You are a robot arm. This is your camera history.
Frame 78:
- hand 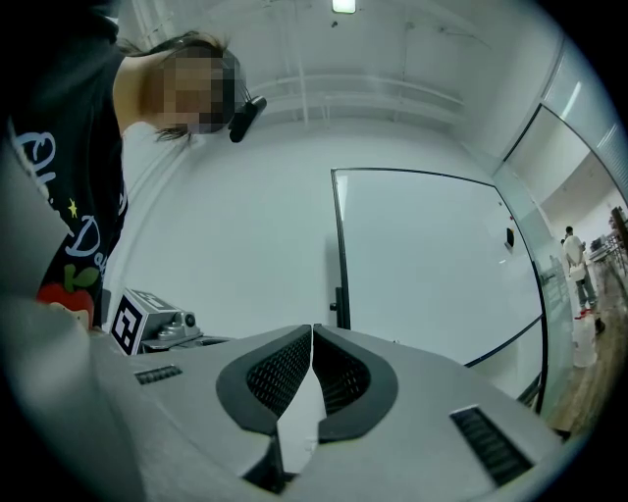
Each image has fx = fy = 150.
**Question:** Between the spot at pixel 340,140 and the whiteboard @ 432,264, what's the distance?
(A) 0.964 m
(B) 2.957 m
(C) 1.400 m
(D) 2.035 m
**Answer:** C

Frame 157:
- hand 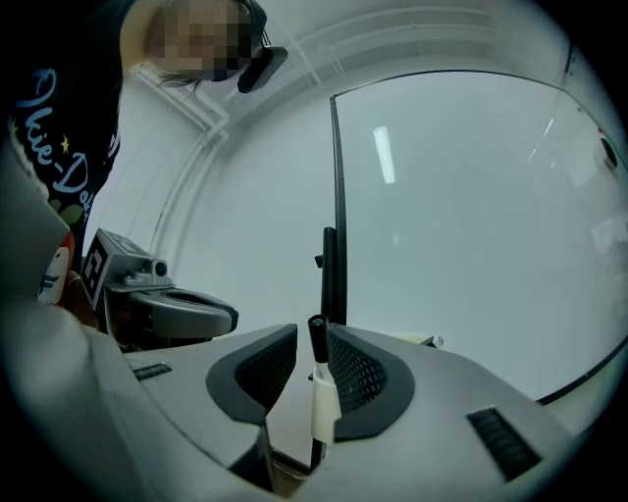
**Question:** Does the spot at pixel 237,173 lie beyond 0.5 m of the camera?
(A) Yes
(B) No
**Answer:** A

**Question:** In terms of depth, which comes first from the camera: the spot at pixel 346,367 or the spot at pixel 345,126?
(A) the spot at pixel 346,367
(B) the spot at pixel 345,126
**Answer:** A

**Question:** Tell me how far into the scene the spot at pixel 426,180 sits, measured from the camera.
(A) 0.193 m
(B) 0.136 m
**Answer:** A

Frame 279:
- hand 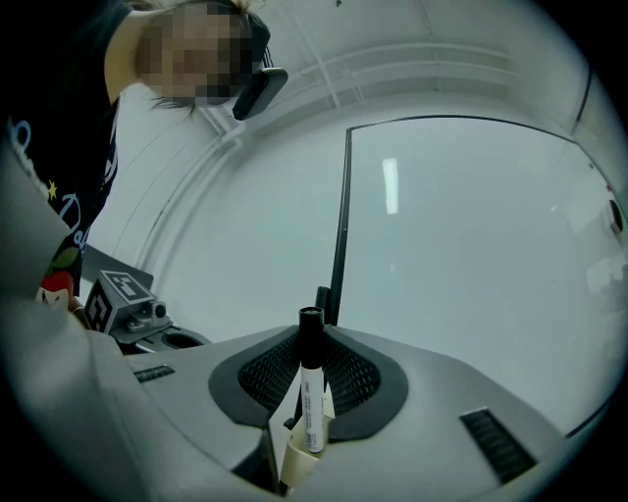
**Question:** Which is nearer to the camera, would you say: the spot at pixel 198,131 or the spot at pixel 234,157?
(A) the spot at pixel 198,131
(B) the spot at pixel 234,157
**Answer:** A

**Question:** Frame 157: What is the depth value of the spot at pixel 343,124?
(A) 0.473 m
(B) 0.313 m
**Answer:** B

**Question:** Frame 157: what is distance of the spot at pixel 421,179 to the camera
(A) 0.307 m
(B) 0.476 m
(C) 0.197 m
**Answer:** C

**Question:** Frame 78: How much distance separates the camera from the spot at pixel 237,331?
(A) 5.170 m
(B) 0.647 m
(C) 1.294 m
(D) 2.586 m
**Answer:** B

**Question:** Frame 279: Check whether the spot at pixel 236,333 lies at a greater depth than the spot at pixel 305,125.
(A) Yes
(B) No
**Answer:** B

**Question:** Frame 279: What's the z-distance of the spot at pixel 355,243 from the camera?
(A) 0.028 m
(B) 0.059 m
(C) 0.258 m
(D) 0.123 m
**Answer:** C

